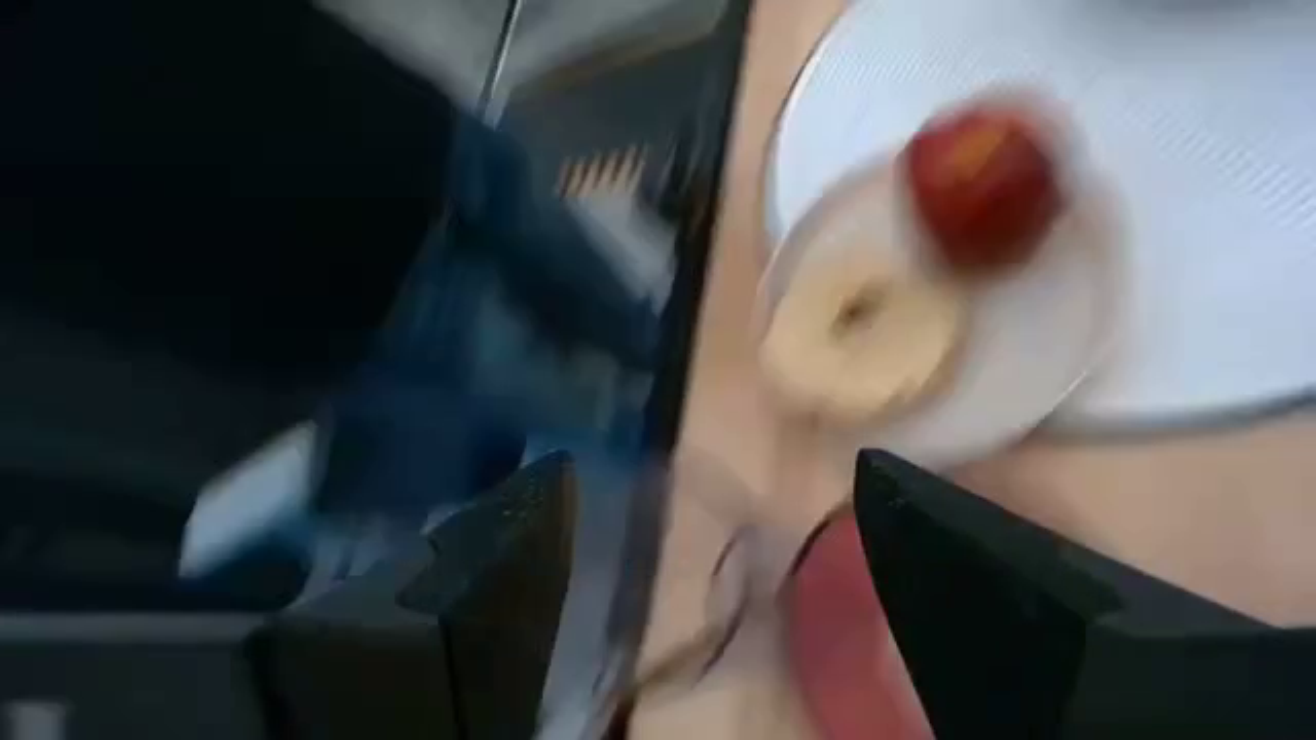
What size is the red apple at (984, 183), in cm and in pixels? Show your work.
Actual span ≈ 7.5 cm
Edge pixels: (957, 112), (1015, 264)
Span in the image = sqrt((1015 - 957)^2 + (264 - 112)^2) = 163 px
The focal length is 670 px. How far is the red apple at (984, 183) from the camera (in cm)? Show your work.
Distance = focal length * actual span / span in the image = 670 * 7.5 / 163 = 30.8 cm
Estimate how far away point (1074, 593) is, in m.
0.061
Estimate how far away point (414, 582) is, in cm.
6.3
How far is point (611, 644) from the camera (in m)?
0.405
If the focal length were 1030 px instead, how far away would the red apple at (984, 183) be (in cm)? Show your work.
Distance = focal length * actual span / span in the image = 1030 * 7.5 / 163 = 47.4 cm
